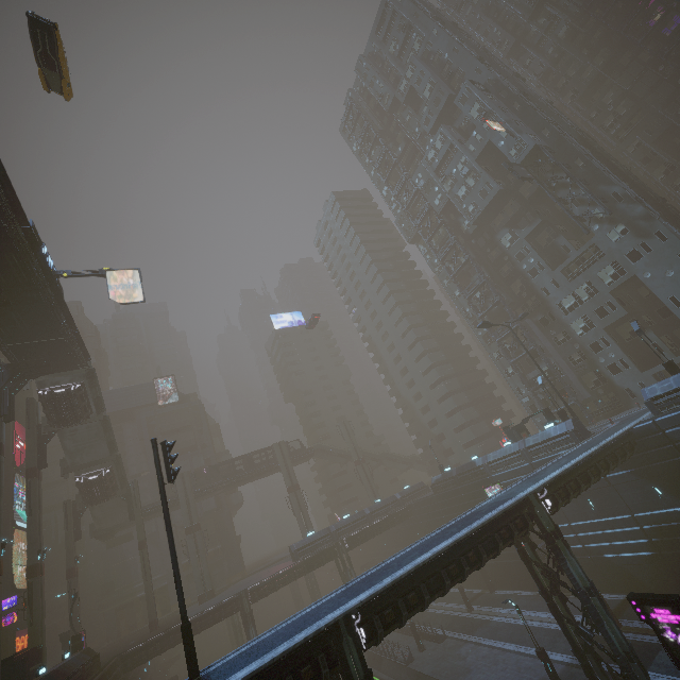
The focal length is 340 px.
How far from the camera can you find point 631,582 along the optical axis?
2870 centimetres

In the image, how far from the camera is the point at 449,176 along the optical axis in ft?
168

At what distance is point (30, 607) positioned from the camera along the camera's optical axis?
95.8 ft

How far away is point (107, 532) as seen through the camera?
4922 cm

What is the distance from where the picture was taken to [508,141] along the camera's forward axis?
42.6m

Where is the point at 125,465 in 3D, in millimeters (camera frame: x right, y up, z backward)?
(-42858, -25204, -68062)

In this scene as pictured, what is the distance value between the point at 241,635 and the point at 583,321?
224ft

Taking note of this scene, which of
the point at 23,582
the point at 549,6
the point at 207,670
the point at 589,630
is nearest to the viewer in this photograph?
the point at 207,670

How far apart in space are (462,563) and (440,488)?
33.3m

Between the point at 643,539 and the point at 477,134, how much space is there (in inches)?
1896

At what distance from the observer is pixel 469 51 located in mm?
49219

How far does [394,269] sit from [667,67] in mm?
50729

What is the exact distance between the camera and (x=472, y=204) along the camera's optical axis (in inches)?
1913

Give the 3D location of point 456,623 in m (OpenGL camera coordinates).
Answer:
(12.99, -31.62, -37.97)

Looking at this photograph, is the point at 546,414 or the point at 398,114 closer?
the point at 546,414

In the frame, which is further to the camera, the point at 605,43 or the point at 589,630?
the point at 605,43

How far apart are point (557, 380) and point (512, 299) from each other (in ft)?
40.4

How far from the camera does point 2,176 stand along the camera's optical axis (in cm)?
1969

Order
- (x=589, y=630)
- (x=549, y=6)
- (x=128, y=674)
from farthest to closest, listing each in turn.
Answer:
(x=549, y=6) > (x=128, y=674) > (x=589, y=630)

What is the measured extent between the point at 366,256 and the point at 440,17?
42.4m

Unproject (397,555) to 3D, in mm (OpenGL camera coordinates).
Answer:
(3289, -12221, -19312)

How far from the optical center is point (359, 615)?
14164mm
